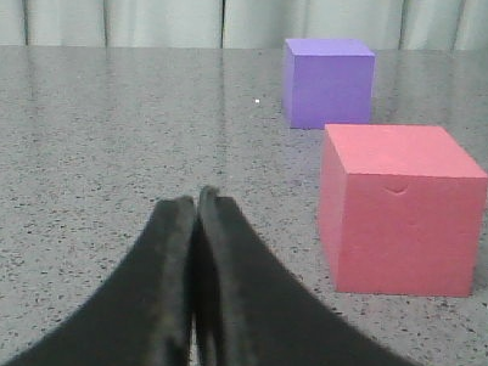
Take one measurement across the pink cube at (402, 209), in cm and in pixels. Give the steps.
True size ≈ 8.2 cm
Edges: (399, 294), (406, 125)
Apparent size = sqrt((406 - 399)^2 + (294 - 125)^2) = 169 px
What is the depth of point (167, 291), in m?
0.08
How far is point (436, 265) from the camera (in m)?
0.27
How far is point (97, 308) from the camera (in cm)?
7.8
